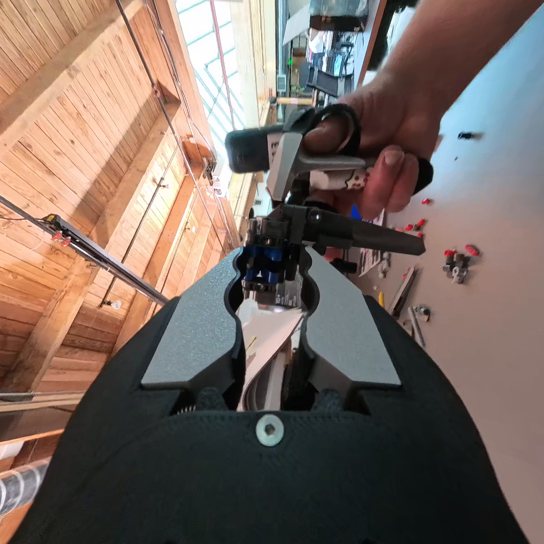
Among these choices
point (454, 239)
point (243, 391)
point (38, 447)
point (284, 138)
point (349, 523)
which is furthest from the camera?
point (38, 447)

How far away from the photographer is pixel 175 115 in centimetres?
390.2

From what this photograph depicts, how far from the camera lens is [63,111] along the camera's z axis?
7.749 ft

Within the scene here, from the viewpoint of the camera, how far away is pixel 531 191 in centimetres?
16.3

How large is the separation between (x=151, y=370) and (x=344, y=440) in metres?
0.053

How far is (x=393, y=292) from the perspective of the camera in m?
0.361

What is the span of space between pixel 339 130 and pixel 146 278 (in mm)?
4371

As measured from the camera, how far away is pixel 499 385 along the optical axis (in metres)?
0.170

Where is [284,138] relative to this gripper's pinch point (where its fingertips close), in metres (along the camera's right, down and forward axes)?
(0.008, -0.073, 0.001)

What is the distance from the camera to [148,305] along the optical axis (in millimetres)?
3728

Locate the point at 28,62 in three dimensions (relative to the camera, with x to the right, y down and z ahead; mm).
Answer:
(-2170, -1869, 2033)

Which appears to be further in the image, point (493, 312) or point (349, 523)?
point (493, 312)

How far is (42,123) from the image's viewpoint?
2184 millimetres

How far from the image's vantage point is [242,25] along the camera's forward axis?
4.836m

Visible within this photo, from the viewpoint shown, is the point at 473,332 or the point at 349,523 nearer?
the point at 349,523

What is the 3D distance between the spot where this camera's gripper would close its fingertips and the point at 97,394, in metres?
0.113

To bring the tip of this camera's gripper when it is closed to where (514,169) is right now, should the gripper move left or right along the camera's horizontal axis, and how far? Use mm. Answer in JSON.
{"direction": "right", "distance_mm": 190}

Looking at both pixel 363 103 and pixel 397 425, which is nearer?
pixel 397 425

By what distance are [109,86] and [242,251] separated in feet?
13.487

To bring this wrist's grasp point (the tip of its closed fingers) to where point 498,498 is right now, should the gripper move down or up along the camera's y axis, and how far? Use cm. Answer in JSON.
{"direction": "down", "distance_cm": 5.8}

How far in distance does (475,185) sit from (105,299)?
3898mm

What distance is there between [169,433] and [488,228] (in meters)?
0.266

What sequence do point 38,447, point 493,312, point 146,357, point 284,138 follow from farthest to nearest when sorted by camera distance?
point 38,447, point 493,312, point 284,138, point 146,357

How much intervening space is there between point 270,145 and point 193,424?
26.2cm

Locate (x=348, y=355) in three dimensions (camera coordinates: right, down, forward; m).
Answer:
(0.023, 0.025, 0.069)

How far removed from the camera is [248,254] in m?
0.138

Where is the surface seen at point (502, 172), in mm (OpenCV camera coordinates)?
(192, -83, 190)
